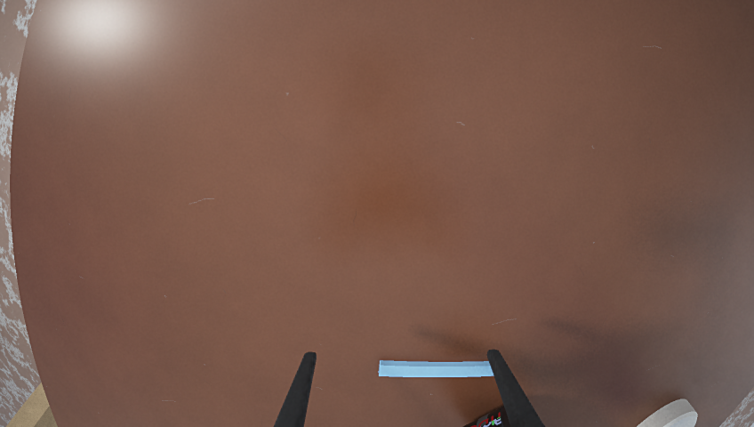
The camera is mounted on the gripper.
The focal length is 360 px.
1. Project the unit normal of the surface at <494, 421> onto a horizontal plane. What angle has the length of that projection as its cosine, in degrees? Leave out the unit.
27
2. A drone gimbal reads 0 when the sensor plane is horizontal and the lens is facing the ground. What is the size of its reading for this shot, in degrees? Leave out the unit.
20
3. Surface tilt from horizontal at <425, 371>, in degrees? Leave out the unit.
1
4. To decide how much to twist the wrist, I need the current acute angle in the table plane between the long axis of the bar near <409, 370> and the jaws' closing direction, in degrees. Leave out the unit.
5
